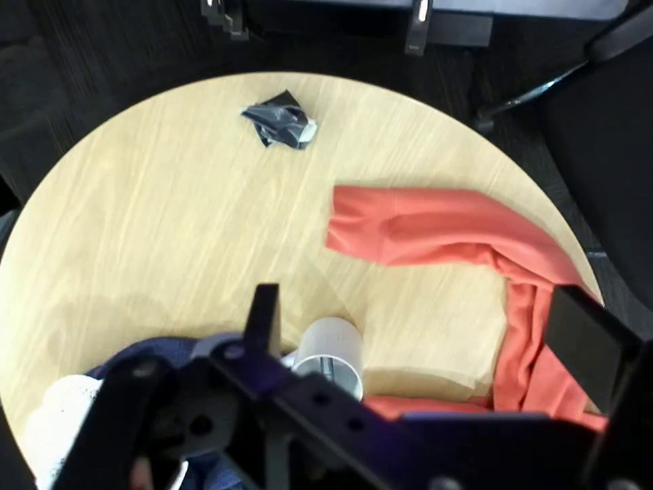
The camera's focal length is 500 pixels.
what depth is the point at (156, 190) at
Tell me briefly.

The depth is 65.7 centimetres.

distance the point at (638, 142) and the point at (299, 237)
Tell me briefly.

The distance is about 63.1 centimetres.

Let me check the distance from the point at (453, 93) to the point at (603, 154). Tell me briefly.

They're about 54.4 centimetres apart.

